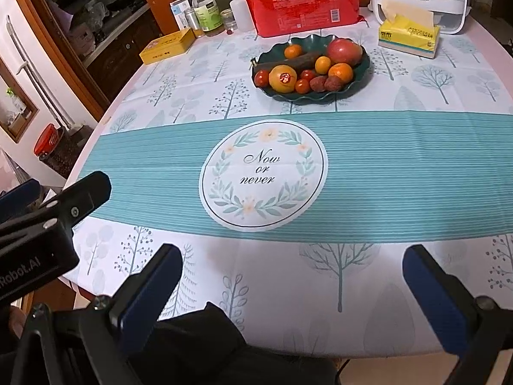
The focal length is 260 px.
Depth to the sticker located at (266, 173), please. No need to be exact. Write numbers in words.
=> three hundred ninety-five millimetres
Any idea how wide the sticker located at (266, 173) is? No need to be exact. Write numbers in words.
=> two hundred eight millimetres
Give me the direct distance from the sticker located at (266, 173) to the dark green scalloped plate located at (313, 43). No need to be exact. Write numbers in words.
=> three hundred sixty-one millimetres
